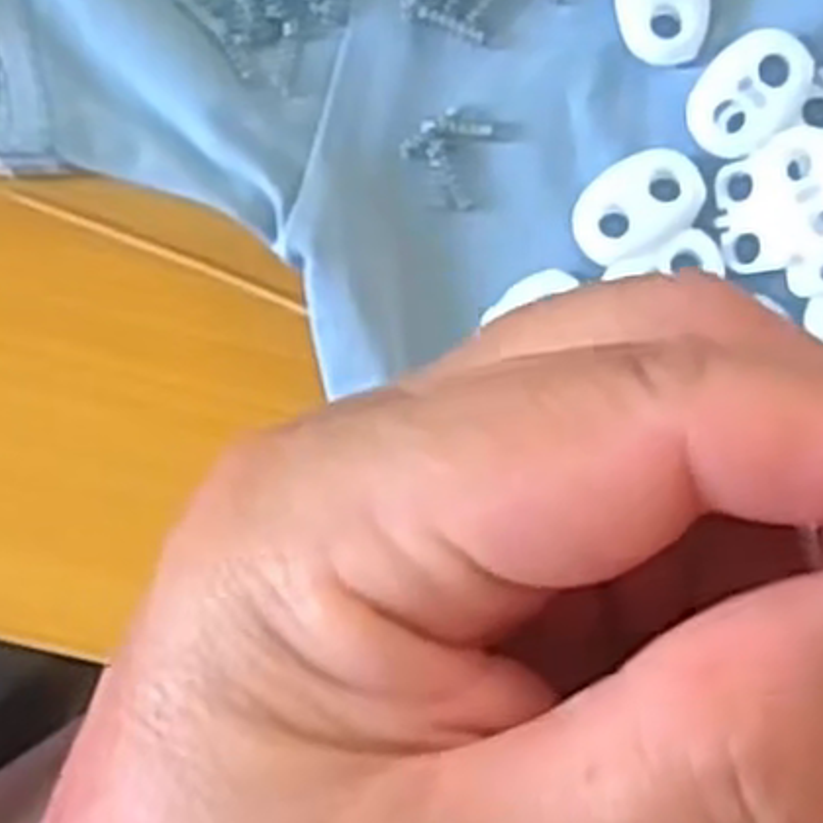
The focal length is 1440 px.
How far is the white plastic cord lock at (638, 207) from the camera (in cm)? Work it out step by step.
Edges: (572, 236), (700, 172)
Real size: about 2.3 cm
Apparent size = sqrt((700 - 572)^2 + (236 - 172)^2) = 143 px
Distance from the camera = focal length * real size / apparent size = 1440 * 2.3 / 143 = 23.2 cm
